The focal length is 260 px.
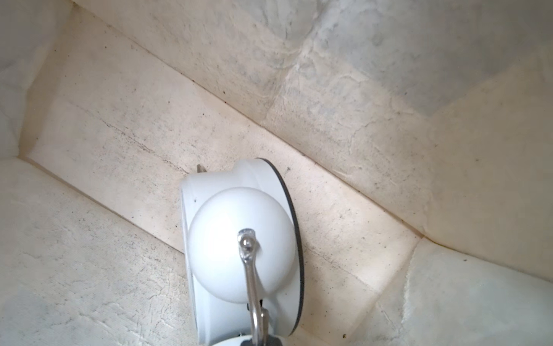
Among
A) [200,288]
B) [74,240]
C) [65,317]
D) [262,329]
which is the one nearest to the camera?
[262,329]

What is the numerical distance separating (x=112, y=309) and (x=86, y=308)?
21 mm

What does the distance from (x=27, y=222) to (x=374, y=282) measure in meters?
0.342

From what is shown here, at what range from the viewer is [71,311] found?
20.3 cm

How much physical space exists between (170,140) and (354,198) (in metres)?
0.193

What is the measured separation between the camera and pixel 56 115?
262 mm

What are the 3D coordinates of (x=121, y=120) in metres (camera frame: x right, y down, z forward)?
(-0.159, -0.049, 0.261)

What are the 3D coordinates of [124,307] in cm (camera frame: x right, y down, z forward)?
(-14.1, 11.6, 22.1)

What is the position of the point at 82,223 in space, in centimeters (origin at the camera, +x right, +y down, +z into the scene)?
(-19.3, 4.7, 24.1)

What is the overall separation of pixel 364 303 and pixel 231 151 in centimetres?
20.3

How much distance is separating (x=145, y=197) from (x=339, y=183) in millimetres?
203

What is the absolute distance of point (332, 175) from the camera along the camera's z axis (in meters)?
0.250

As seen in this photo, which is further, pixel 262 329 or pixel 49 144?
pixel 49 144

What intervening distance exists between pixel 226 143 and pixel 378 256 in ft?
0.613

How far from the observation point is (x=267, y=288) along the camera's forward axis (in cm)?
12.6

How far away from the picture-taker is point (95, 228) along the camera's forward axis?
0.244m

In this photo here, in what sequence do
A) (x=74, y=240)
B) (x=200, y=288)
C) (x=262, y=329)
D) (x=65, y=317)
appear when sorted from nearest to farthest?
(x=262, y=329) → (x=200, y=288) → (x=65, y=317) → (x=74, y=240)

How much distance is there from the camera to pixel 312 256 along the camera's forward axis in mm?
260

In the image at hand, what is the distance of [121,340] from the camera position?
8.12 inches

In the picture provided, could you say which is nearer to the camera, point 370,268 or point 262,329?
point 262,329

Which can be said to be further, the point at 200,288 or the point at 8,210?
the point at 8,210

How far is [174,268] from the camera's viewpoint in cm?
25.3

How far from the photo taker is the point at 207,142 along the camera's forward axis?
0.259 meters
